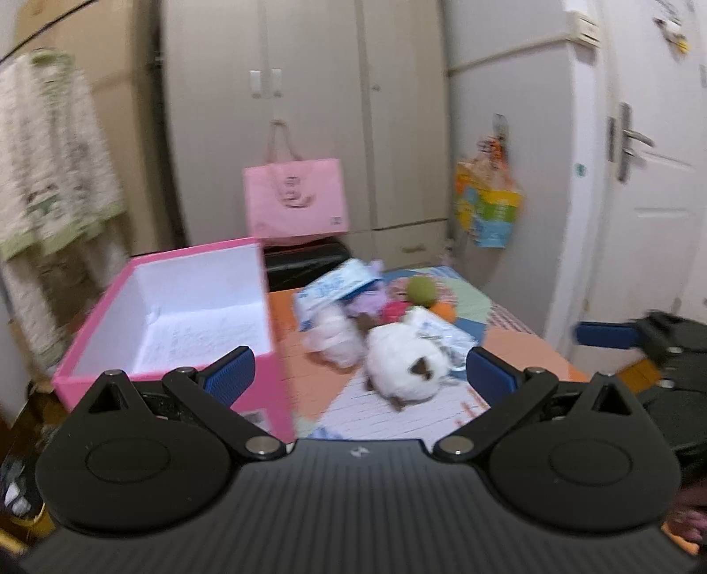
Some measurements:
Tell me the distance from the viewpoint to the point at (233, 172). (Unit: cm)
103.9 centimeters
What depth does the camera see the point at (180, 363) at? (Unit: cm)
36.7 centimeters
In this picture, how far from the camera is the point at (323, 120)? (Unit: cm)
106.7 centimeters
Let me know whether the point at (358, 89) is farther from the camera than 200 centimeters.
No
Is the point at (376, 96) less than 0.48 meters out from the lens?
No
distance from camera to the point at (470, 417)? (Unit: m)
0.285 meters
